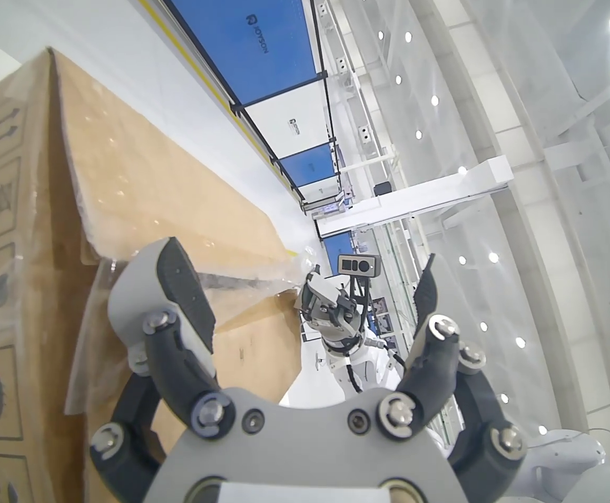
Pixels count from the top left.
Say the depth of point <435, 59>.
[A] 10.05 m [B] 20.19 m [C] 5.00 m [D] 40.56 m
[C] 5.00 m
Determine the additional camera distance of point <284, 119> over point <139, 412>.
[A] 5.69 m [B] 2.96 m
[B] 2.96 m
What distance separates point <229, 40> from the camera?
[A] 1.98 m [B] 0.92 m [C] 0.43 m [D] 4.28 m
[A] 1.98 m
